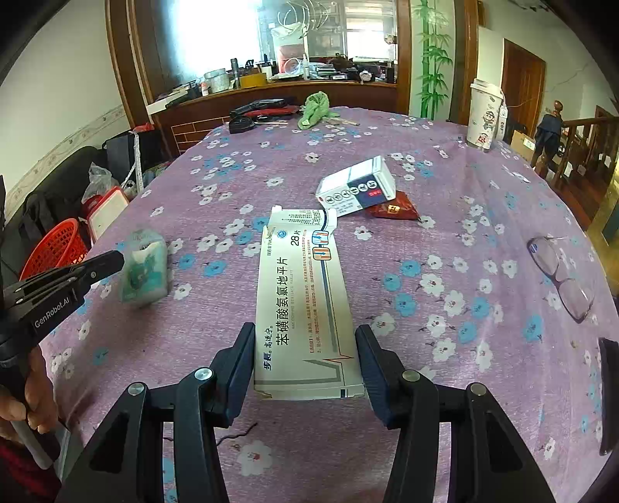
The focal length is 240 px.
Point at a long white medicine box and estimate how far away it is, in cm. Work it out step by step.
Location: (305, 305)
Endpoints: (255, 303), (349, 303)
Apparent size = 349 - 255 = 94 px
Actual size ≈ 5.0 cm
Depth = focal length * actual size / apparent size = 240 * 5.0 / 94 = 12.8 cm
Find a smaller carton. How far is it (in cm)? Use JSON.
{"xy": [358, 187], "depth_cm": 21.8}
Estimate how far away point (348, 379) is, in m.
0.099
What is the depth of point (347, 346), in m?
0.110
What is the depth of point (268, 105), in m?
0.526
